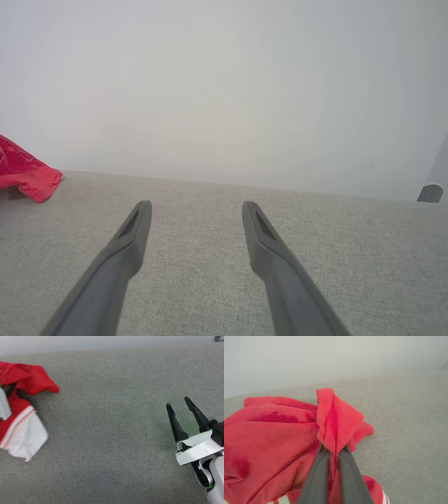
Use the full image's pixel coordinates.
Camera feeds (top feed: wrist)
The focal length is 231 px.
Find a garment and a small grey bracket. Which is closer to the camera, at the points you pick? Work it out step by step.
Garment: at (3, 163), depth ≈ 33.7 cm
Small grey bracket: at (430, 191), depth ≈ 41.7 cm
Depths: 33.7 < 41.7
Closer to the camera: garment
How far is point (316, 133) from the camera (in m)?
0.423
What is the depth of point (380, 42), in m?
0.333
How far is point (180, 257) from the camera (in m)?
0.217
